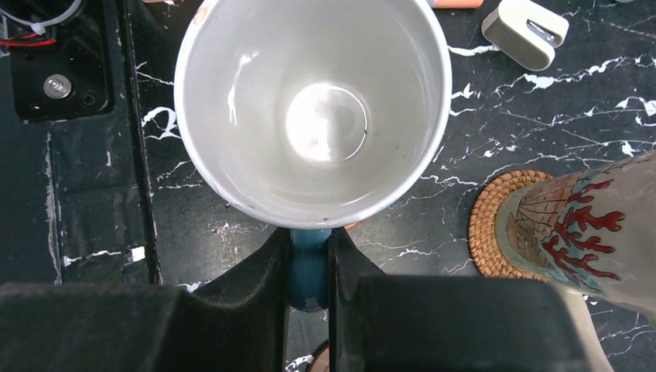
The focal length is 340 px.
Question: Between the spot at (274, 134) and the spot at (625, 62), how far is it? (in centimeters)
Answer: 35.3 cm

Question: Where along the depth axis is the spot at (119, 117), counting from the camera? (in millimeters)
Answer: 268 mm

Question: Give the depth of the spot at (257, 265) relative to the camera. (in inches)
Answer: 3.7 in

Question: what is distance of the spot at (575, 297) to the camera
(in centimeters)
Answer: 22.0 cm

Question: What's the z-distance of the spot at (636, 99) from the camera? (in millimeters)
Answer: 302 mm

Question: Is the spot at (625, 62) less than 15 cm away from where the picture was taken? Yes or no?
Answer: No

